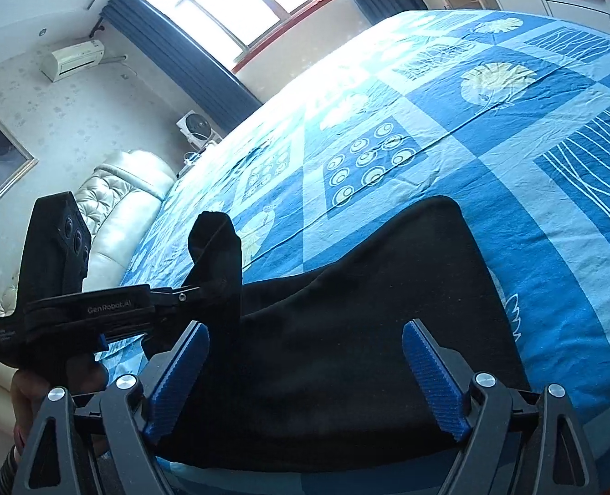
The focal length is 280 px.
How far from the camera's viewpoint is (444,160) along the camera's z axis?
0.262 metres

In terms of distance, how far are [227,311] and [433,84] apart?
17.78 inches

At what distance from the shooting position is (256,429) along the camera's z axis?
0.598ft

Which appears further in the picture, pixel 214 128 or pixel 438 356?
pixel 214 128

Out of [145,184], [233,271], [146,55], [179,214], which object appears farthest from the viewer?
[146,55]

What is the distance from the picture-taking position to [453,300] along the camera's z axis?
5.48 inches

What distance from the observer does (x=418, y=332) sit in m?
0.098

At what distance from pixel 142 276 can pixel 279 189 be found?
30.07 inches

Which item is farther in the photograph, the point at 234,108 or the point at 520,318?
the point at 234,108

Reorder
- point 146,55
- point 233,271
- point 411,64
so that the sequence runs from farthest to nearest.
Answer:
1. point 146,55
2. point 411,64
3. point 233,271

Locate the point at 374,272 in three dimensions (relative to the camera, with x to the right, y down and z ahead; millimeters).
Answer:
(48, 17, 191)

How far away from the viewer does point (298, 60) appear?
252.5 centimetres

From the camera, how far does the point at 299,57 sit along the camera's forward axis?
2498 mm

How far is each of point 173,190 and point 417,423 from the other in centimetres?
188.6

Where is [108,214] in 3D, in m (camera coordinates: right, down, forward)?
(-1.155, -0.198, 1.342)

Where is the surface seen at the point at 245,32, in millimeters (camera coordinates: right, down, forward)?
(-668, -2389, 2380)

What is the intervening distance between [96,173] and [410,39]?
1.913 metres

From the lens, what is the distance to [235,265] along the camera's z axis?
0.204 m

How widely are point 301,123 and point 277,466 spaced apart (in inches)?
28.94

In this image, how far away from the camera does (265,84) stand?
8.878ft

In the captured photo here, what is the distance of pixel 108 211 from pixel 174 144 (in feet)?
4.549

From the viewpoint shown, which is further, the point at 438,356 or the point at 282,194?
the point at 282,194

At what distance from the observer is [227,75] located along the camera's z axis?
2474 millimetres
